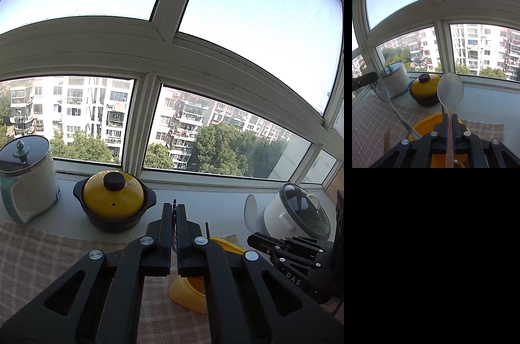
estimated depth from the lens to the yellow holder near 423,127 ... 19.9 cm
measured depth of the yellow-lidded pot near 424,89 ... 36.4 cm
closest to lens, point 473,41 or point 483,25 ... Point 483,25
